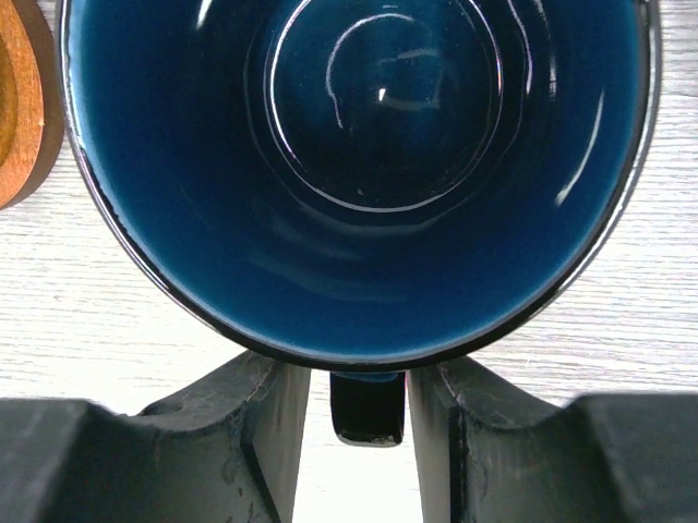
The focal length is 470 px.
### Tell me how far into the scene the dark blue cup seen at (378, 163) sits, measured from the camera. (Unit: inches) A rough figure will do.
6 inches

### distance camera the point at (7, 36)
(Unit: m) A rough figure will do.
0.15 meters

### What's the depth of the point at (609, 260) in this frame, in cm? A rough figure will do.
17 centimeters

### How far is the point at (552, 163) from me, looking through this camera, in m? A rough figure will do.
0.09 meters

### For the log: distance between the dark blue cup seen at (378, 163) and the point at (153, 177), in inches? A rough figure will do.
3 inches

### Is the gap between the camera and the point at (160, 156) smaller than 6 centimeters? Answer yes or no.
No

